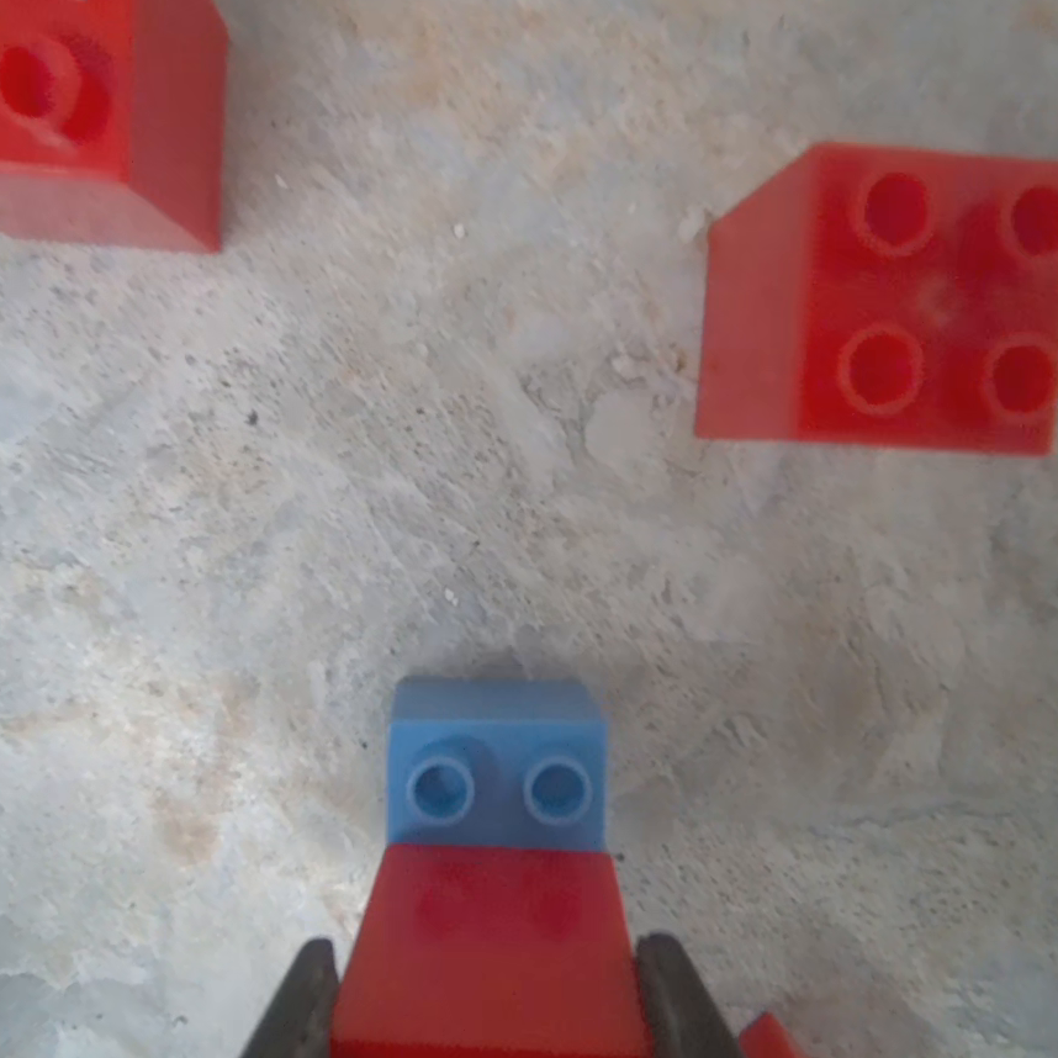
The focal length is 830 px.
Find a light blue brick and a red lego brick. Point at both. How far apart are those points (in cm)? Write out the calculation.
Light blue brick: pixel (498, 763), depth ≈ 11.3 cm
Red lego brick: pixel (488, 937), depth ≈ 9.4 cm
Offset across the image ≈ 1.3 cm
Depth offset = 11.3 − 9.4 = 1.9 cm
Straight-line distance = √(offset across the image² + depth offset²) = √(1.3² + 1.9²) = 2.3 cm
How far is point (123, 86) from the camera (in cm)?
9.0
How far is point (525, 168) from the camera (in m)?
0.126
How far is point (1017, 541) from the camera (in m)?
0.135
